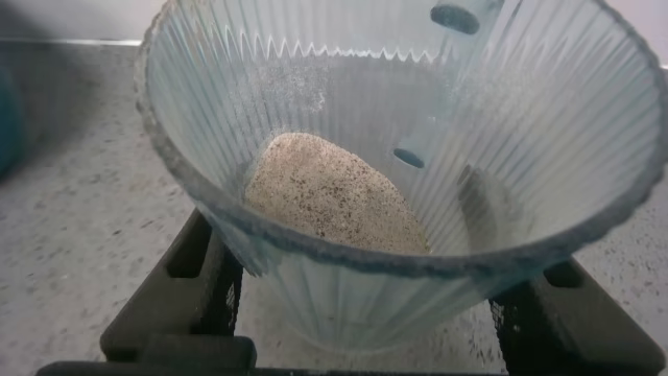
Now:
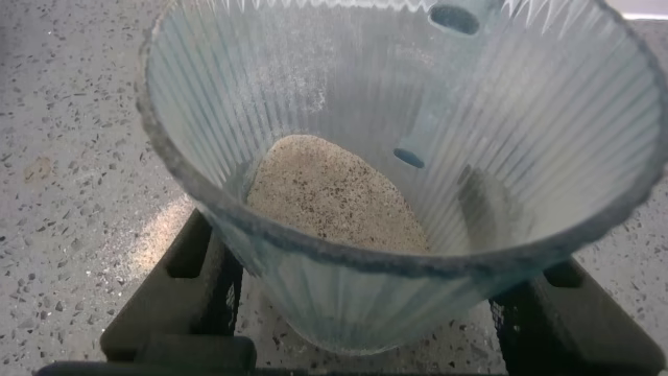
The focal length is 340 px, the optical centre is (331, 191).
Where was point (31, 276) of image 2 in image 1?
[140, 259]
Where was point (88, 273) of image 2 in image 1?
hidden
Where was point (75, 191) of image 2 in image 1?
[165, 199]
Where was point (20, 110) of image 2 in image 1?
[121, 138]
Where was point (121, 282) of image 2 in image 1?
hidden
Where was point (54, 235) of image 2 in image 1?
[153, 231]
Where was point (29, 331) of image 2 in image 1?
hidden
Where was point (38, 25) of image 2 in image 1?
[128, 72]
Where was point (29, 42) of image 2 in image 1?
[123, 85]
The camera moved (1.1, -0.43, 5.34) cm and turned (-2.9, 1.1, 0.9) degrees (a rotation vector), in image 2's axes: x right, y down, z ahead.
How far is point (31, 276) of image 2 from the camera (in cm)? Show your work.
Same point in image 1: (140, 259)
Lens distortion: small
Without the rotation = (140, 259) rotated by (2.9, -1.1, -0.9) degrees = (134, 245)
Parallax in x = 134 - 31 = 103 px
Pixels from centre = 134 - 331 = -197 px
Depth = (focal length × move right - pixels from centre × move ahead) / parallax = (340 × 1.1 - (-197) × 5.34) / 103 = (374 - (-1051.98)) / 103 = 1425.98 / 103 = 13.8 cm
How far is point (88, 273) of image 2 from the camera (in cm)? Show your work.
Same point in image 1: hidden, so can't triangulate
Depth by eye ≈ 13.9 cm
